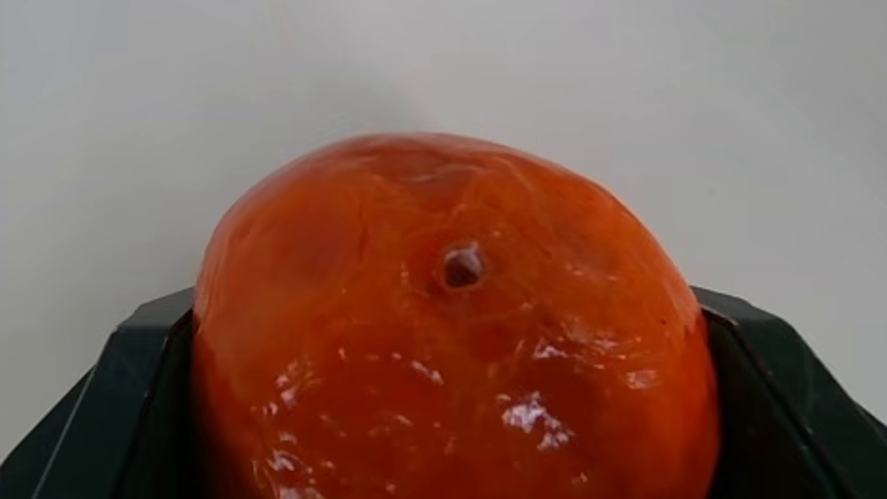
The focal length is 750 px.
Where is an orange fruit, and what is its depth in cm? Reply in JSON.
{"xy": [456, 378], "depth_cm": 6.4}
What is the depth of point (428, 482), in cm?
6.3
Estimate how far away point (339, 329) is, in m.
0.066
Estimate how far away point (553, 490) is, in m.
0.063
